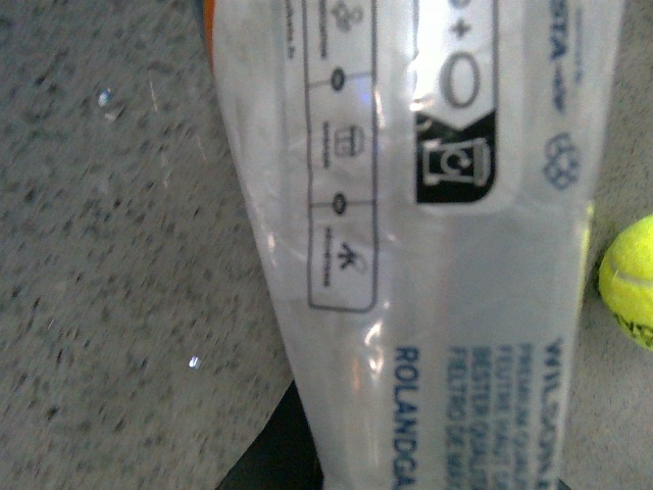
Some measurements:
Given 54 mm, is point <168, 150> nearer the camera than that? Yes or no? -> no
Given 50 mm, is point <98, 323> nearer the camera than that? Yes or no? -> no
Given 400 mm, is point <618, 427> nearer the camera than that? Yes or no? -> yes
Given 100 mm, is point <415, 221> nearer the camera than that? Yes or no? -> yes
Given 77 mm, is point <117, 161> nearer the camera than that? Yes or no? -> no
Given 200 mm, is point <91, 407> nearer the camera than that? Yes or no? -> yes
